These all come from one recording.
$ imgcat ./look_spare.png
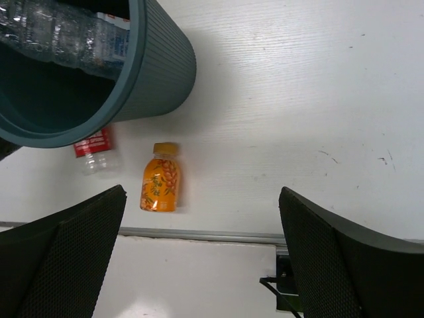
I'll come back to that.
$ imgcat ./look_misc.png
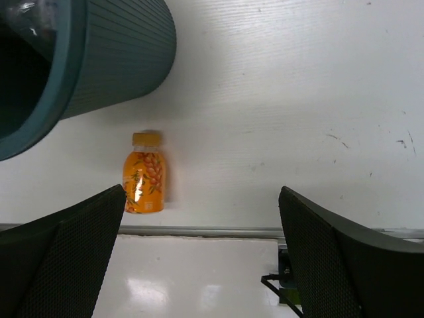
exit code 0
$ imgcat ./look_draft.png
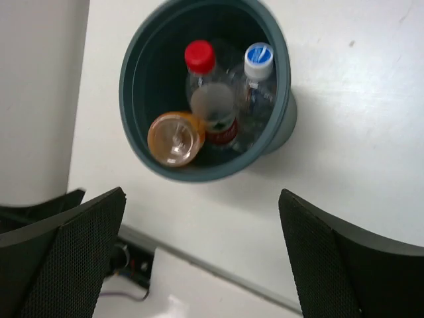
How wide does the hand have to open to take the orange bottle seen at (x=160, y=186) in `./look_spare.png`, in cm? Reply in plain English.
The orange bottle seen at (x=160, y=186) in `./look_spare.png` is approximately 6.6 cm in width.
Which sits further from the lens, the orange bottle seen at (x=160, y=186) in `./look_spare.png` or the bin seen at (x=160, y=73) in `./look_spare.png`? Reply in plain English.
Of the pair the bin seen at (x=160, y=73) in `./look_spare.png` and the orange bottle seen at (x=160, y=186) in `./look_spare.png`, the one farther out is the orange bottle.
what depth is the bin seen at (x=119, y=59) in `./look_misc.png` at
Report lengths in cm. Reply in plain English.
The estimated depth of the bin seen at (x=119, y=59) in `./look_misc.png` from the camera is 20.9 cm.
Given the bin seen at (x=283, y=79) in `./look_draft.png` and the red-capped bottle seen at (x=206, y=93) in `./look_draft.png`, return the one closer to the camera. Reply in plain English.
Looking at the bin seen at (x=283, y=79) in `./look_draft.png` and the red-capped bottle seen at (x=206, y=93) in `./look_draft.png`, what sits nearer the lens is the bin.
